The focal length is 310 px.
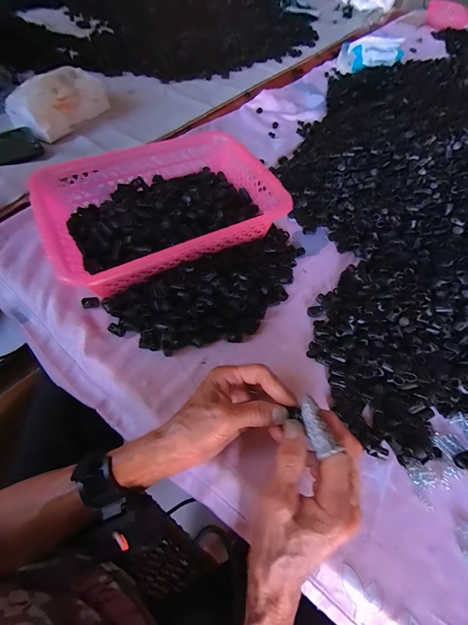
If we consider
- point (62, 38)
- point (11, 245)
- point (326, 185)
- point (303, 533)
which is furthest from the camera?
point (62, 38)

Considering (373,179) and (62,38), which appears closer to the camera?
(373,179)

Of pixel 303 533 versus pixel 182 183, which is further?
pixel 182 183

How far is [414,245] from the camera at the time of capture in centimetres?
44.2

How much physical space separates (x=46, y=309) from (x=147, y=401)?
0.19 m

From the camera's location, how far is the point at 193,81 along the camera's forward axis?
0.72 m

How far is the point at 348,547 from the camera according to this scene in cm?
27.3

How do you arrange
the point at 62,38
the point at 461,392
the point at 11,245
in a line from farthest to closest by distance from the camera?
the point at 62,38
the point at 11,245
the point at 461,392

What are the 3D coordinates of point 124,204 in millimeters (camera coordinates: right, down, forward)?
(-145, -144, 407)

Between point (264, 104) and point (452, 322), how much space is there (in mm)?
594

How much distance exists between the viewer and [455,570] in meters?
0.27

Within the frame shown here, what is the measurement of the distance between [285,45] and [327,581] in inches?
46.32

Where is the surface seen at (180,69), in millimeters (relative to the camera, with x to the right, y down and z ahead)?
(-138, -626, 780)

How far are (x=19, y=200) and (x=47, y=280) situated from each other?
0.481 feet

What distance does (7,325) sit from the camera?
697 mm

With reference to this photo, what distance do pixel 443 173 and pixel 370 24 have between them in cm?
102.9

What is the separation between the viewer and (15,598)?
0.908 feet

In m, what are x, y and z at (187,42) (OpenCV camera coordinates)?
(-0.112, -0.651, 0.729)

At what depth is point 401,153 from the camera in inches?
18.77

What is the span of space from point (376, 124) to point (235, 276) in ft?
1.29

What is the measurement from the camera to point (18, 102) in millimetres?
510

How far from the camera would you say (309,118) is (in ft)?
2.19

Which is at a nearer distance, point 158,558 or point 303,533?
point 303,533
